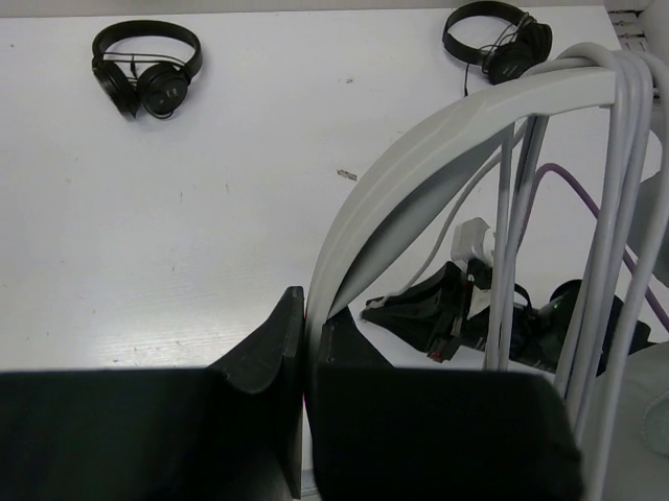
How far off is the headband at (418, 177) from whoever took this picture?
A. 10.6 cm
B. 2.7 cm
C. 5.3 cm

A

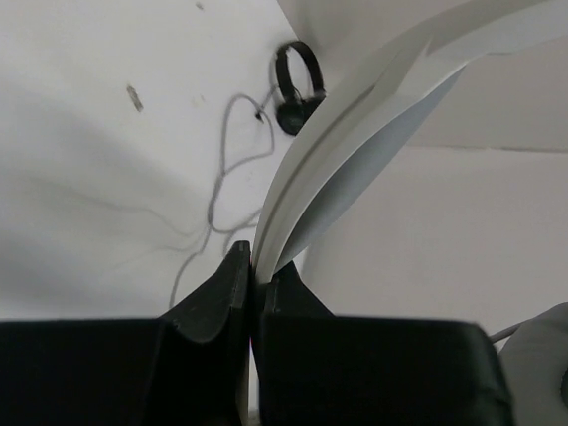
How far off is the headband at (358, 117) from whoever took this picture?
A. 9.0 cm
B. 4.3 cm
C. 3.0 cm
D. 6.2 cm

A

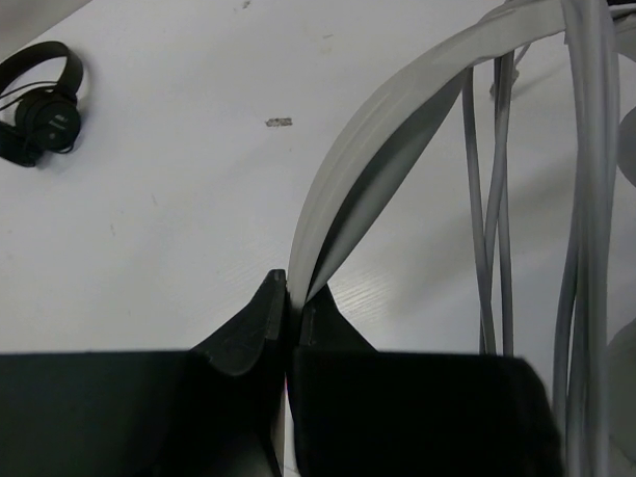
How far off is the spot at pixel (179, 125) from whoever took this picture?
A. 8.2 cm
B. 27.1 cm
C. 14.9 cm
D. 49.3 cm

D

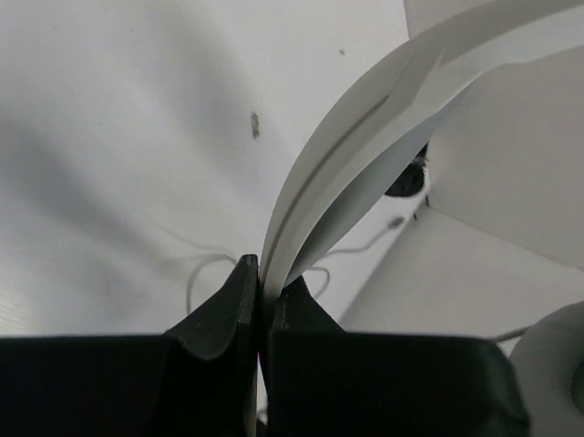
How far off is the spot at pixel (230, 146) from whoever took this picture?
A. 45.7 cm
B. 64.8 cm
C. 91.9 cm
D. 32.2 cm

A

